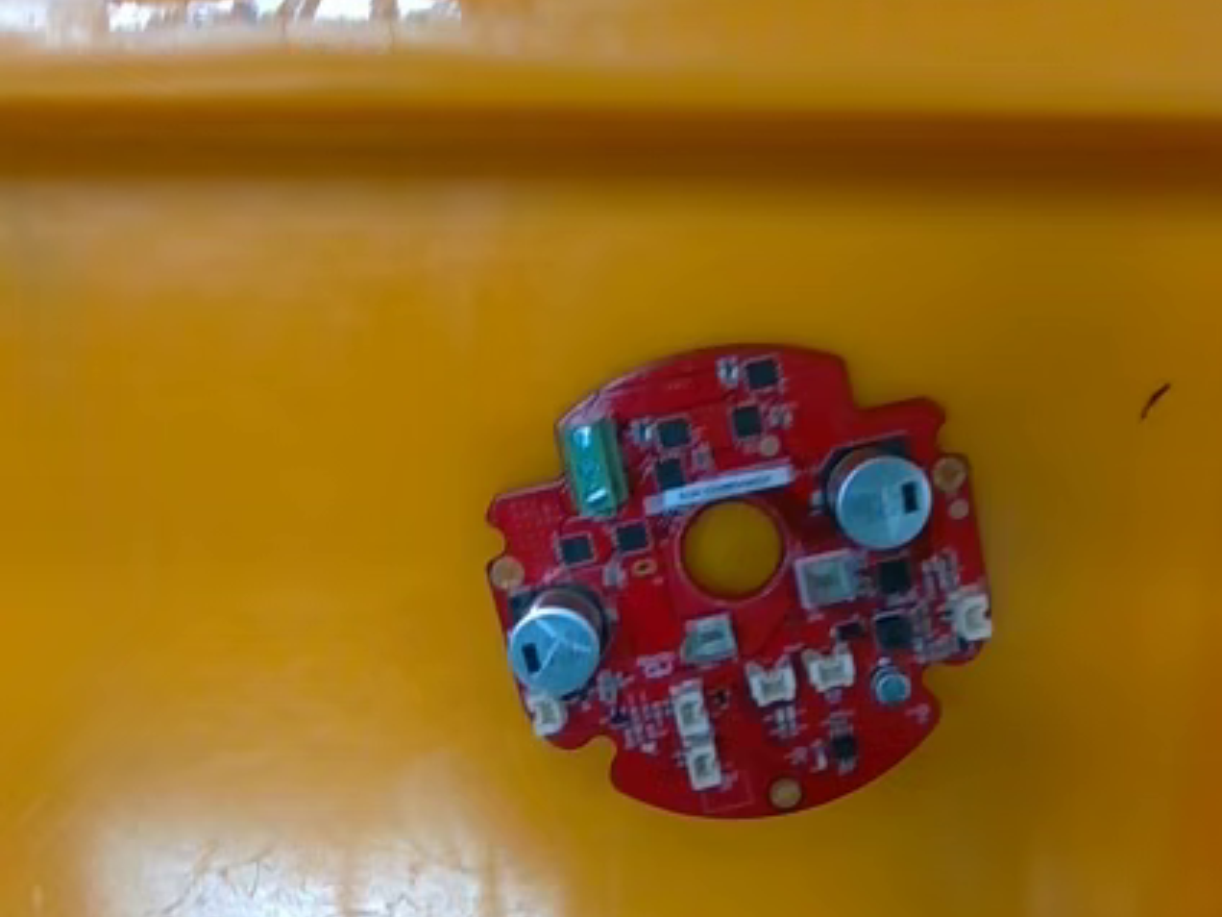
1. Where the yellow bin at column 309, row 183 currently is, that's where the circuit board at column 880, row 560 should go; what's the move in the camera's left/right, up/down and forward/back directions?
10.1 cm to the left, then 6.4 cm up, then 1.9 cm back.
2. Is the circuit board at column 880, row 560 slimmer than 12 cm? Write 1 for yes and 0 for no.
1
